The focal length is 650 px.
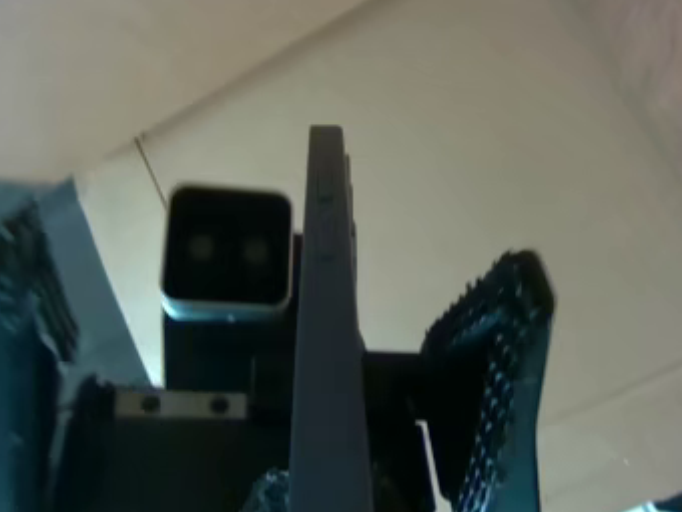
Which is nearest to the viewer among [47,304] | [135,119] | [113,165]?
[47,304]

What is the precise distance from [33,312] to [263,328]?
102 mm

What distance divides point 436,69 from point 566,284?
0.353m

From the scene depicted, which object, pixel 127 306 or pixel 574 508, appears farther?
pixel 574 508

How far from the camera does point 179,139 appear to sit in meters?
0.889

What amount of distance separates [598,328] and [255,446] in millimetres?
853

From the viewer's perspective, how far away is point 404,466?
0.625 feet

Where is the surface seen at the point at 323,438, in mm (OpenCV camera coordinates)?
(-2, 21, 76)

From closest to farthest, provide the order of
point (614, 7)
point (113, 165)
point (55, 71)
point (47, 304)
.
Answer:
point (47, 304) < point (55, 71) < point (614, 7) < point (113, 165)

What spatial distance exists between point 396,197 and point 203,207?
0.715 metres

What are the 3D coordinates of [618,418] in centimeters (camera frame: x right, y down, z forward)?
(41.2, 24.1, 95.1)

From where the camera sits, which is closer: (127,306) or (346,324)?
(346,324)

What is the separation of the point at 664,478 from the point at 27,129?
0.975 m

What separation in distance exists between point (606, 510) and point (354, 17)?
0.809 meters

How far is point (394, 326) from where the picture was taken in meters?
0.944

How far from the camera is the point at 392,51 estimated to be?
2.926ft

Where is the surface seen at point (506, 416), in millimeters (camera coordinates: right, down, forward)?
(36, 35, 140)

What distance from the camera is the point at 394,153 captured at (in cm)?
91.3

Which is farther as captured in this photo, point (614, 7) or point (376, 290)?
point (376, 290)

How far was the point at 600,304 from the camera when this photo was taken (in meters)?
0.929

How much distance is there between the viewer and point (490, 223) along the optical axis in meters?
0.919

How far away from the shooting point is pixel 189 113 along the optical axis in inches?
34.77

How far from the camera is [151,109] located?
79.6 cm
